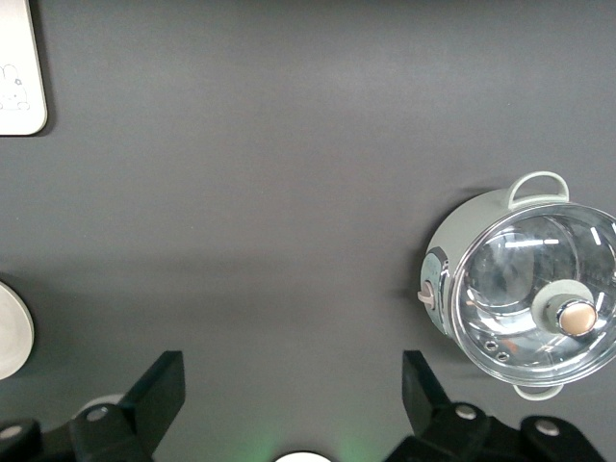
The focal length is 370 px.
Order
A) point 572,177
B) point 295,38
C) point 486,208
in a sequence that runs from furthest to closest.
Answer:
point 572,177, point 295,38, point 486,208

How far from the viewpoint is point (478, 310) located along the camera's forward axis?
1.778 feet

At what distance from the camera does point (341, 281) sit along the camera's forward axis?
0.591m

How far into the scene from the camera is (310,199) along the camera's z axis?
562 mm

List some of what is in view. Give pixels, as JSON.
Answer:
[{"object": "glass-lidded pot", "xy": [524, 298]}]

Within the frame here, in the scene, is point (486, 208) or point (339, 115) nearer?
point (486, 208)

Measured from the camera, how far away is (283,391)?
0.640 metres

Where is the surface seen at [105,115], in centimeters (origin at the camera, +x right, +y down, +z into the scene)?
(-30.1, -17.1, 54.1)

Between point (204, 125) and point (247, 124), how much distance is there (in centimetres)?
6.4

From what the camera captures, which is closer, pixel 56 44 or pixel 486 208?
pixel 486 208

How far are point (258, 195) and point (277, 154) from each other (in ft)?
0.224

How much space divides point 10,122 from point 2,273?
0.245 metres

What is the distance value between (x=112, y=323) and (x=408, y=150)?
1.812 feet

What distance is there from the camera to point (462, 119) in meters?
0.530

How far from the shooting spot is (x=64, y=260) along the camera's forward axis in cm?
59.5

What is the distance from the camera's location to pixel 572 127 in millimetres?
528

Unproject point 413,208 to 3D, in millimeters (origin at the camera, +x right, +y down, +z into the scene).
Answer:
(155, -36, 561)

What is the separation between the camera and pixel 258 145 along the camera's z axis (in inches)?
21.48
